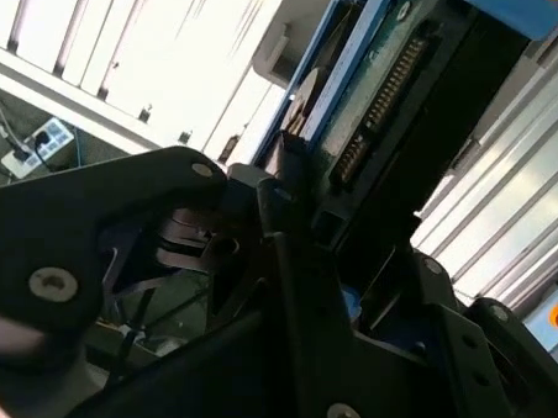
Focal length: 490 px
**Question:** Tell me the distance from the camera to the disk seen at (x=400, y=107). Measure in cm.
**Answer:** 11.1

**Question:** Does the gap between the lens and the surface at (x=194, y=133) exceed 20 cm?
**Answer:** yes

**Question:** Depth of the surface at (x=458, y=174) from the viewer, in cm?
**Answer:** 44.8

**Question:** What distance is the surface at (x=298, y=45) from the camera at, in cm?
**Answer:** 39.9

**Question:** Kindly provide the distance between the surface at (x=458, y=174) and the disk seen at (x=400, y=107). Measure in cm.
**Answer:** 36.5

